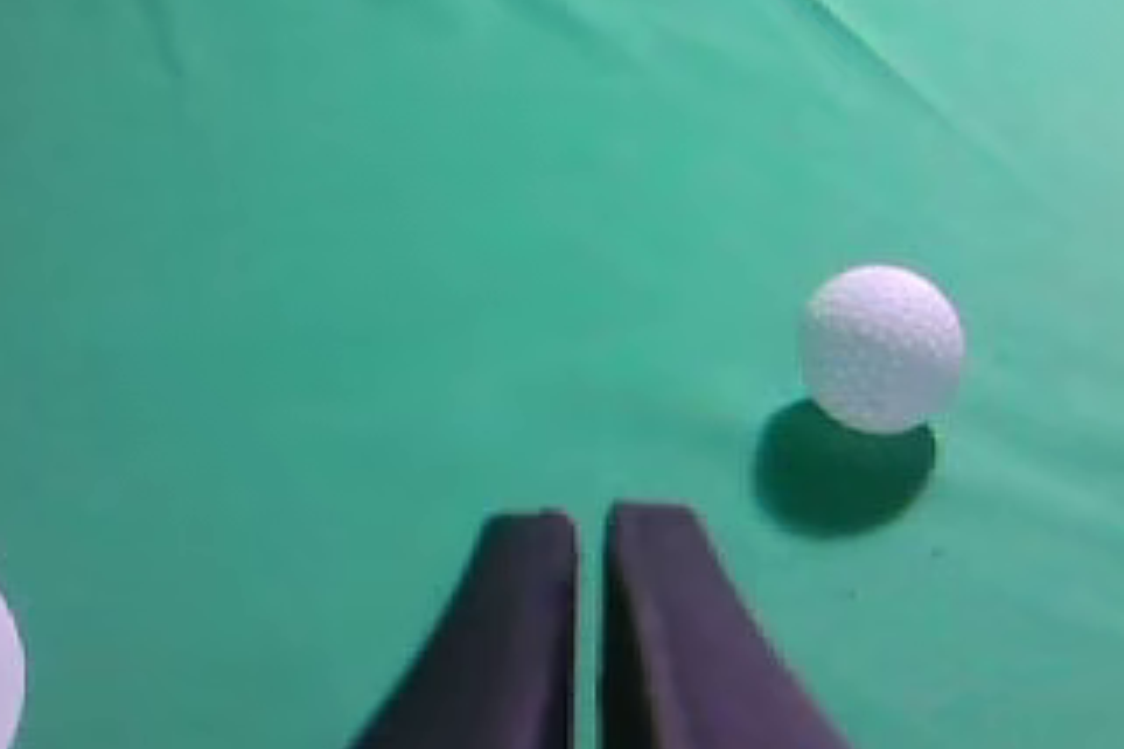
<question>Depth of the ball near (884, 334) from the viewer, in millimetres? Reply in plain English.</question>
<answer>The ball near (884, 334) sits 398 millimetres from the camera.</answer>
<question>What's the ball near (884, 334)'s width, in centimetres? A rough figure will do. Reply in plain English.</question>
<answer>The width of the ball near (884, 334) is 4 centimetres.</answer>
